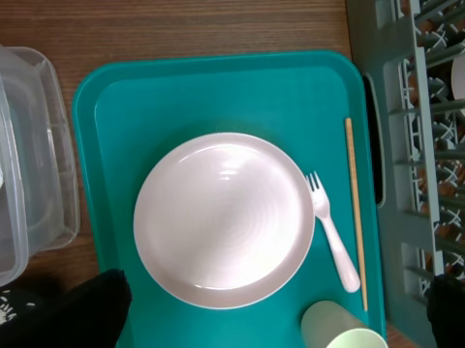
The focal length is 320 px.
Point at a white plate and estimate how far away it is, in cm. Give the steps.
Location: (226, 218)
Endpoints: (134, 220), (314, 220)
Apparent size = 314 - 134 = 180 px
True size: about 18.6 cm
Depth = focal length * true size / apparent size = 320 * 18.6 / 180 = 33.1 cm
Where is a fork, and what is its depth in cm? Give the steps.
Location: (344, 265)
Endpoints: (309, 174), (354, 291)
Apparent size = sqrt((354 - 309)^2 + (291 - 174)^2) = 125 px
True size: about 15.5 cm
Depth = focal length * true size / apparent size = 320 * 15.5 / 125 = 39.7 cm
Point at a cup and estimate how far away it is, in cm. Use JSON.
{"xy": [333, 330], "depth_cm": 30.7}
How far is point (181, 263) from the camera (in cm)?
33.4
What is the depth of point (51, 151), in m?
0.301
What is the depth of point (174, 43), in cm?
32.5
